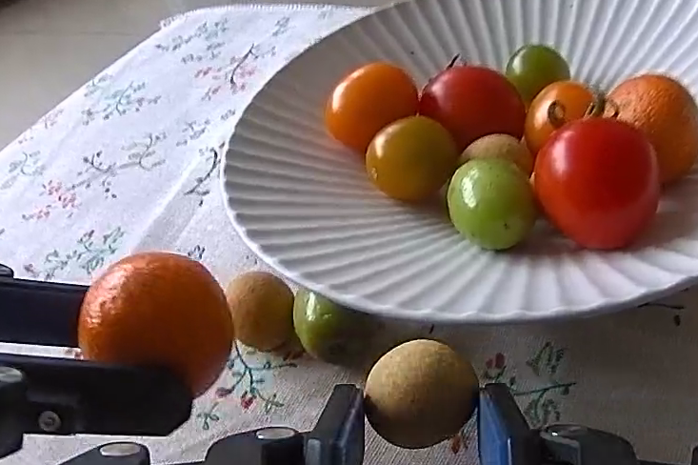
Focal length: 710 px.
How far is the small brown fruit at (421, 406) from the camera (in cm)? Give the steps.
Physical size: about 2.2 cm
Endpoints: (421, 339), (421, 449)
Size in pixels = 449 - 339 = 110 px
Depth = focal length * physical size / size in pixels = 710 * 2.2 / 110 = 14.2 cm
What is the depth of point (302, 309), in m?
0.203
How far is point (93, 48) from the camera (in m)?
1.356
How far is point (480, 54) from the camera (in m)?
0.291
